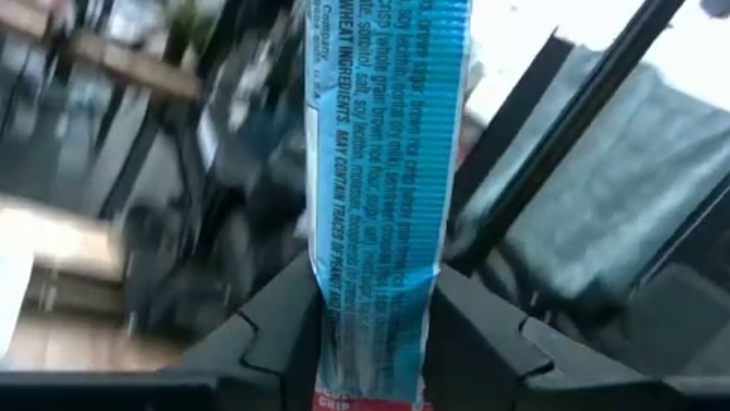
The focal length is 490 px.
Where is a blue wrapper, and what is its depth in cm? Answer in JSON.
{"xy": [382, 146], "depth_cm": 7.5}
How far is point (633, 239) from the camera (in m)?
2.399
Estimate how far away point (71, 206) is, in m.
1.928
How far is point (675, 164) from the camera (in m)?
2.327
